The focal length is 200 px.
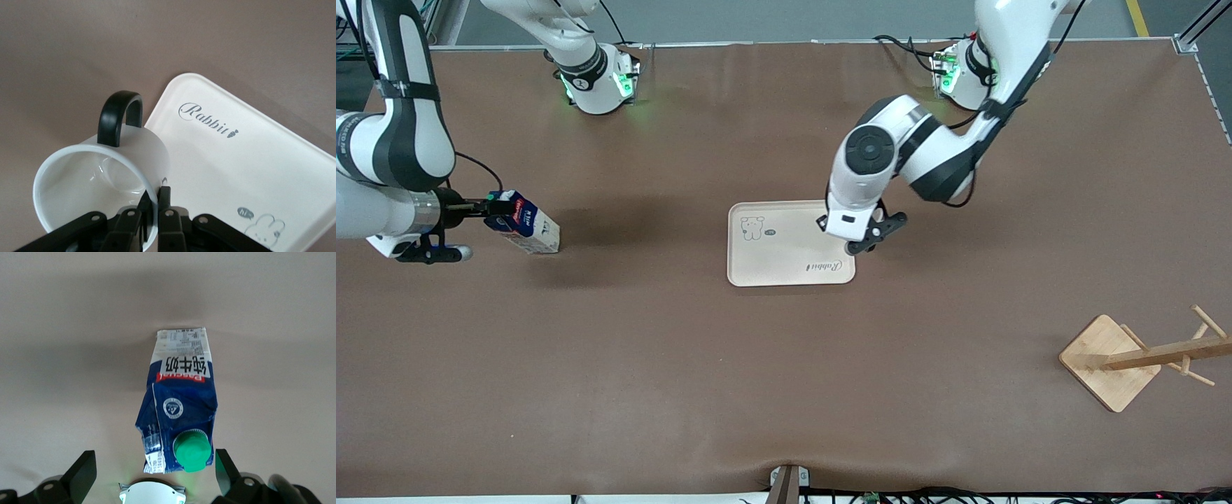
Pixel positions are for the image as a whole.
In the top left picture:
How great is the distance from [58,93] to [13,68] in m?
0.074

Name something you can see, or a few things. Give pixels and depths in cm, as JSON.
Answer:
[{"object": "white cup", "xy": [95, 174], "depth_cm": 19.9}, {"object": "cream tray", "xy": [225, 163], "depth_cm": 29.4}]

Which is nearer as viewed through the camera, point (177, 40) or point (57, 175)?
point (57, 175)

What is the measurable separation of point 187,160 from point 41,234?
0.301m

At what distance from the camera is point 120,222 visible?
0.107 meters

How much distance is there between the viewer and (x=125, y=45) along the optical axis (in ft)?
0.880

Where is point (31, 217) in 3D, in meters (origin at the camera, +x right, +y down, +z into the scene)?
(-0.243, 0.157, 0.354)

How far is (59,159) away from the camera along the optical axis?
0.145 meters

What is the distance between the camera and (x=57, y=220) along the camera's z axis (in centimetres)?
15.8

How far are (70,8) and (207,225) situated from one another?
299 mm

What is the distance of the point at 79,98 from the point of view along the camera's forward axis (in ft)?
0.958

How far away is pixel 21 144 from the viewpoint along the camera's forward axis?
1.050 ft

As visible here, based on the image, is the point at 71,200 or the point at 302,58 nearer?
the point at 71,200

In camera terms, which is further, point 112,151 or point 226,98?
point 226,98

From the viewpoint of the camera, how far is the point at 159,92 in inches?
10.99

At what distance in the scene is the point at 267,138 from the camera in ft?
0.916

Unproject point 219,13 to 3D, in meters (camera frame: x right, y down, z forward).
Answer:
(0.061, -0.142, 0.248)

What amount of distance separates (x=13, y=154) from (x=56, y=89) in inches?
5.41
